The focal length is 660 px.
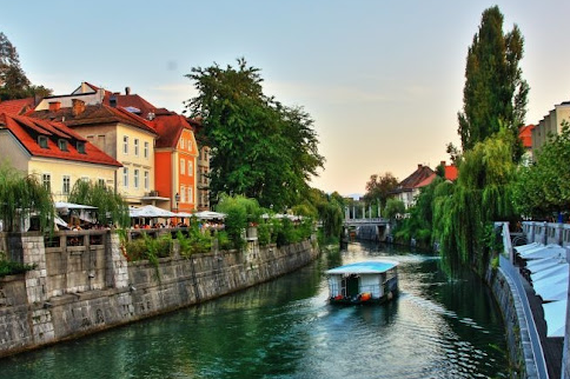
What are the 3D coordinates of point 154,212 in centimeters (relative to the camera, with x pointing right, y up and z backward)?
(-692, -122, -3475)

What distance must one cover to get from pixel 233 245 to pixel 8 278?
2035cm

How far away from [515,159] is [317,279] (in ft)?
52.3

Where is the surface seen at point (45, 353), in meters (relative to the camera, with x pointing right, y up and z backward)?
(-7.68, -5.27, -20.84)

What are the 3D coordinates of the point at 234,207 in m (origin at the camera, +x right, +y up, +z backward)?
(-3.14, -1.14, -41.14)

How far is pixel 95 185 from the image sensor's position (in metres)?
29.7

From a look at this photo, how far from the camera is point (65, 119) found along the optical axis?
4974cm

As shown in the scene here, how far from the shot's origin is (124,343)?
22945 mm

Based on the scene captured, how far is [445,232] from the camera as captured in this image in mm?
35218

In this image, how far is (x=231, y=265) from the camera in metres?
39.1

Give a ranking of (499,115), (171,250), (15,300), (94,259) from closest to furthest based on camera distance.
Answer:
(15,300) < (94,259) < (171,250) < (499,115)

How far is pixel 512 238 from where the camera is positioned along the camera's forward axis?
34.4 m

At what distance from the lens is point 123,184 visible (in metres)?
47.7

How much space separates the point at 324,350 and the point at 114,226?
1192 centimetres

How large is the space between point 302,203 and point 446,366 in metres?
44.6

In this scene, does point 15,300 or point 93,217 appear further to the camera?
point 93,217

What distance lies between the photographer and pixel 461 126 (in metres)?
50.0

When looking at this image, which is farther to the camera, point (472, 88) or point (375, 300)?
point (472, 88)

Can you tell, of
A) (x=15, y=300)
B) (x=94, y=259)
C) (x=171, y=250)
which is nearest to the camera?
(x=15, y=300)

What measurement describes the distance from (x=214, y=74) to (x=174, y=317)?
2799cm

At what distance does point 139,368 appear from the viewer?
63.6ft

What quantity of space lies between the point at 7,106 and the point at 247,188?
2265cm

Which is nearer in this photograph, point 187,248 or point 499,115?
point 187,248
